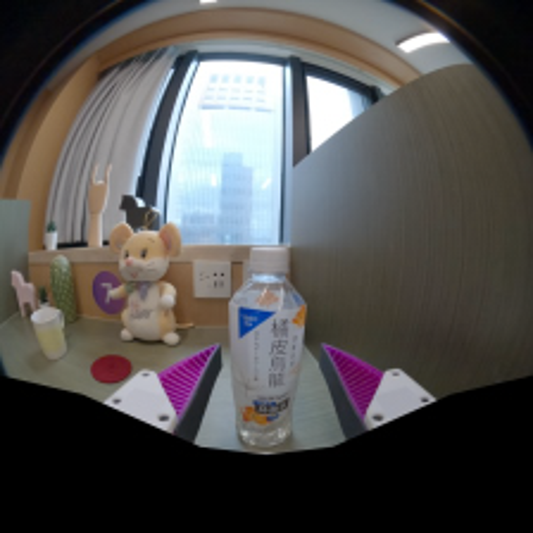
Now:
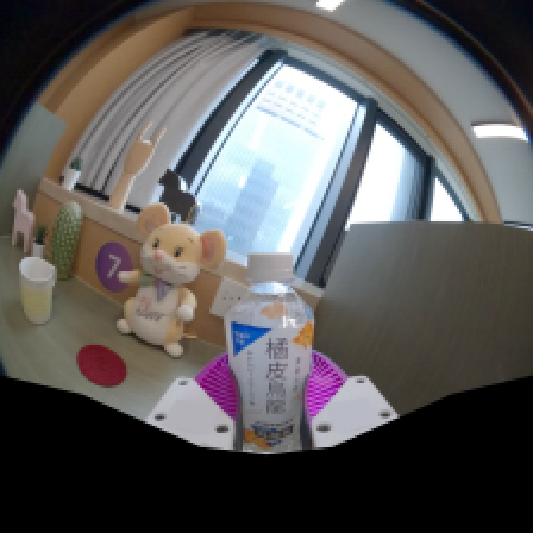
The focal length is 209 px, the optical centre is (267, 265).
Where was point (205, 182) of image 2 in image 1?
[170, 193]
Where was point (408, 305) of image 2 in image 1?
[350, 212]
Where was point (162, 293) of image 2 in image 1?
[144, 292]
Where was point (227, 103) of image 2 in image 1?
[160, 118]
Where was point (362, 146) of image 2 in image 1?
[299, 100]
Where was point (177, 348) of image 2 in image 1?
[173, 337]
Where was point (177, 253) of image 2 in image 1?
[143, 254]
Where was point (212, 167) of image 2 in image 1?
[171, 178]
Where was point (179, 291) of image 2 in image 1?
[158, 286]
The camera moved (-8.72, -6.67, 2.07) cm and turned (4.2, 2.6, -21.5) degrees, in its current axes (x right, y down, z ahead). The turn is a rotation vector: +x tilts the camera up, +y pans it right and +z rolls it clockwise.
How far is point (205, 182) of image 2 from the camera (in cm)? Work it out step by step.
In image 1: (170, 193)
Lens distortion: too large to triangulate
Depth ≈ 101.5 cm
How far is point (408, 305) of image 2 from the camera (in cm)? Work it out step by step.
In image 1: (350, 212)
Lens distortion: too large to triangulate
Depth ≈ 24.5 cm
